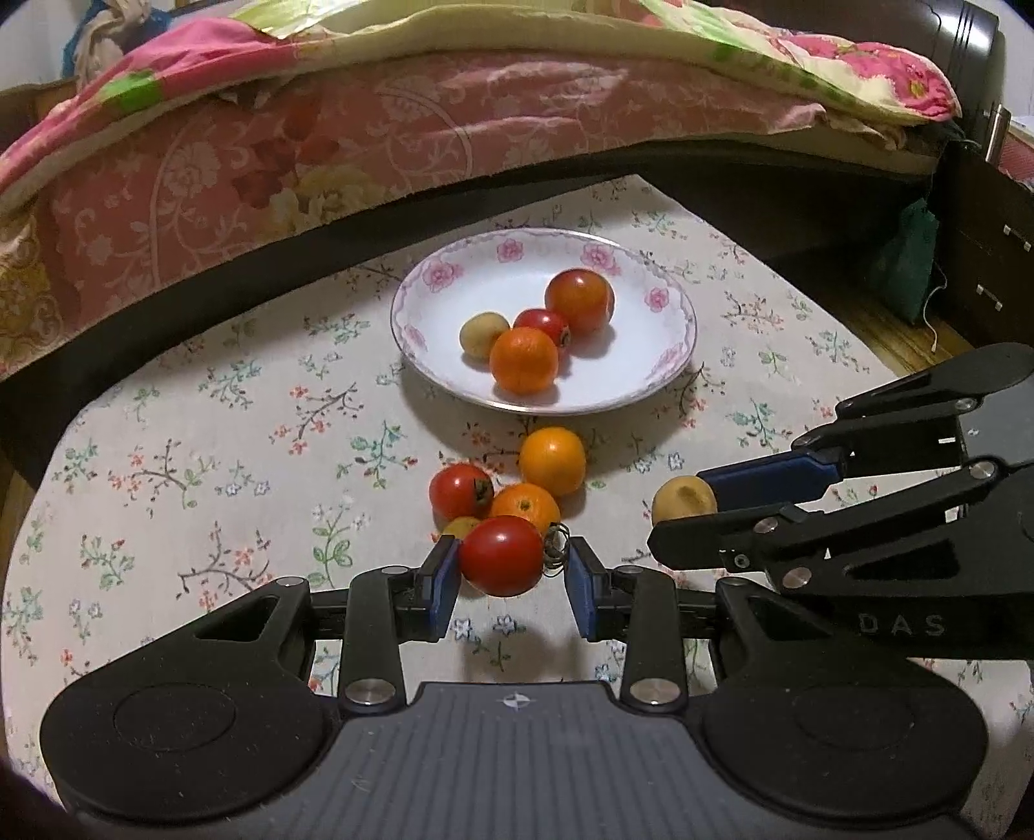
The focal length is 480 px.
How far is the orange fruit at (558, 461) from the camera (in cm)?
22.2
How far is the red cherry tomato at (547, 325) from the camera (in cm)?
27.4
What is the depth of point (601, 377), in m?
0.28
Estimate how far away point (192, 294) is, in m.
0.28
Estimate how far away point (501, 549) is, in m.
0.14
